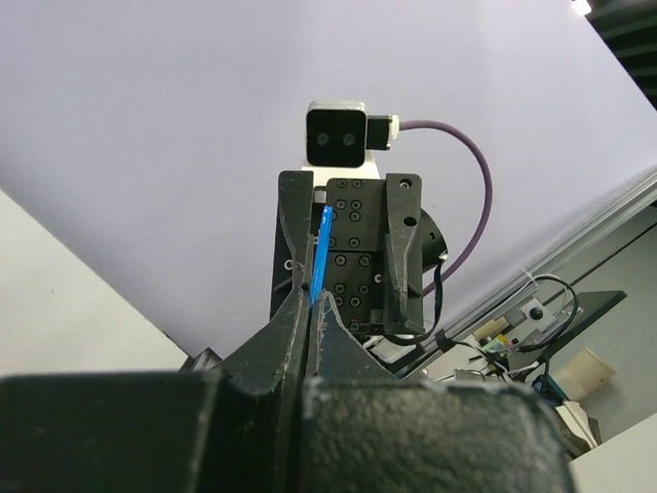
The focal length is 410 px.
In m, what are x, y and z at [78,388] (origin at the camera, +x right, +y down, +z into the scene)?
(-0.020, 0.011, 0.033)

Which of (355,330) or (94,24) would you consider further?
(94,24)

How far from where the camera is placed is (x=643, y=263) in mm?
3087

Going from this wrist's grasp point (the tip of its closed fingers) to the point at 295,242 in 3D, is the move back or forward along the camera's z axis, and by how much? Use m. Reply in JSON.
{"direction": "forward", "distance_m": 0.067}

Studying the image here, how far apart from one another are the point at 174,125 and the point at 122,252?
27.3 cm

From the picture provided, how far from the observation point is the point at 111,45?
689mm

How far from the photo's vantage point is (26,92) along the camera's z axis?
0.719 meters

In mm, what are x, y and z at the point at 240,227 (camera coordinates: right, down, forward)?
(-163, -45, 772)

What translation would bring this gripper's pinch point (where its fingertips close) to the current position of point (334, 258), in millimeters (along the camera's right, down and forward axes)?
(10, -13, 105)

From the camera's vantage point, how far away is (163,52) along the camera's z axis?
0.689 m

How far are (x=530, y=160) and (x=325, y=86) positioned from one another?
1.249 ft

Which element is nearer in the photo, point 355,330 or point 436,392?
point 436,392

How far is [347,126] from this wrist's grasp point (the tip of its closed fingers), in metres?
0.166

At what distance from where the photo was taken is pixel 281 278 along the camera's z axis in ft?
0.812

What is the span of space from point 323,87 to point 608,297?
565mm

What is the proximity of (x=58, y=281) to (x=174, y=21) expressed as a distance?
1.583 feet

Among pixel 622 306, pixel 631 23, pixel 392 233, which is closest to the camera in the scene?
pixel 392 233

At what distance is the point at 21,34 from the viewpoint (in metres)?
0.691

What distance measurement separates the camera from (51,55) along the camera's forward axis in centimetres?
69.9

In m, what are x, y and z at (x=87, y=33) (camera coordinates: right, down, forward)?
(-0.410, -0.374, 0.686)

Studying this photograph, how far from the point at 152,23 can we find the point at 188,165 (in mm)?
242

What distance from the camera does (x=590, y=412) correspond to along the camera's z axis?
8.216 ft

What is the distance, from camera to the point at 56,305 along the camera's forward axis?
64.3cm

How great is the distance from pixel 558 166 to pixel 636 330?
271.1cm

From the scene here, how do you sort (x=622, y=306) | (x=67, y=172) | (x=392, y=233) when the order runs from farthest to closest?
(x=622, y=306) → (x=67, y=172) → (x=392, y=233)

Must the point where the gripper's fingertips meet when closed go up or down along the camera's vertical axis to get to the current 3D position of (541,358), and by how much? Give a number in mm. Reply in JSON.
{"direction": "down", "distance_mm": 144}

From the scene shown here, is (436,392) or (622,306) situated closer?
(436,392)
